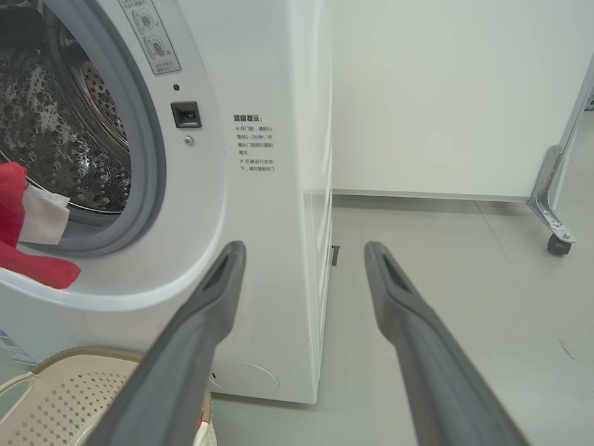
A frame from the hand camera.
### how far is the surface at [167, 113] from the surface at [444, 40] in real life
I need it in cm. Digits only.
67.1

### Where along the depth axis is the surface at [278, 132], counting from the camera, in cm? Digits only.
21.9

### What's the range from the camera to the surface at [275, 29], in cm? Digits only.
18.2

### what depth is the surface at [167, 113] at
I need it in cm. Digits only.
23.8

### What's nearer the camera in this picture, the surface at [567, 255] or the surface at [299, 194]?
surface at [299, 194]

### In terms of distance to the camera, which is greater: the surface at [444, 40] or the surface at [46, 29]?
surface at [444, 40]

